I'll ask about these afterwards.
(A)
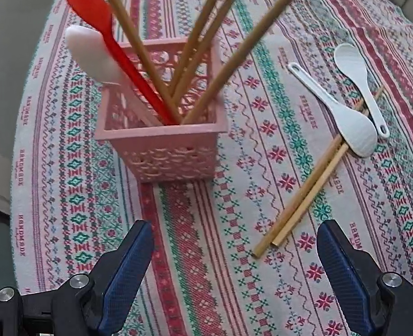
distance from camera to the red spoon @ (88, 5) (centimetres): 12.5
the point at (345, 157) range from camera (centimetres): 25.7
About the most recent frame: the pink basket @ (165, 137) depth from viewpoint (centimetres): 16.1
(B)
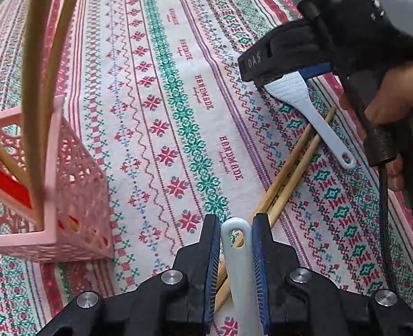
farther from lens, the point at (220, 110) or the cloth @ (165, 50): cloth @ (165, 50)
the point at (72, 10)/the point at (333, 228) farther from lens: point at (333, 228)
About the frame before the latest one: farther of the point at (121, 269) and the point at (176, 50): point at (176, 50)
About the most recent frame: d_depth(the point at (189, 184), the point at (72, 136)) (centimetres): 7.1
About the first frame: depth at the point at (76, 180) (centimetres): 25.0
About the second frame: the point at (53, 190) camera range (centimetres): 11.4
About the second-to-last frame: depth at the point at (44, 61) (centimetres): 31.4
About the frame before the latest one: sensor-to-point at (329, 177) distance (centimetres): 24.6
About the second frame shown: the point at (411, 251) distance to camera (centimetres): 19.3
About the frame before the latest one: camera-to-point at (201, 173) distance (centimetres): 23.8
